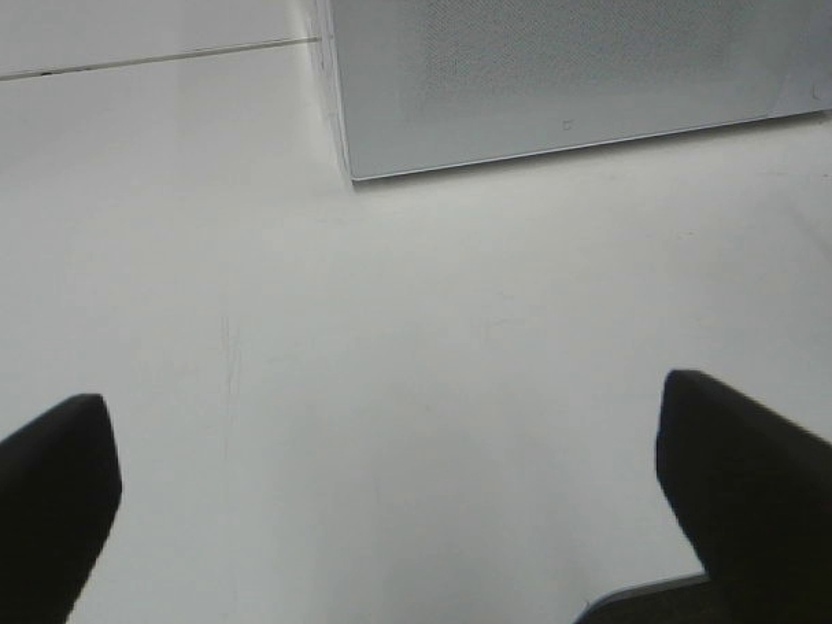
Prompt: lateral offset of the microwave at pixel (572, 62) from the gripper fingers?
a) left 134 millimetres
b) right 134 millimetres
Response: b) right 134 millimetres

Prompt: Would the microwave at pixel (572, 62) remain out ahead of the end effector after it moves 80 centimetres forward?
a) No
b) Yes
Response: a) No

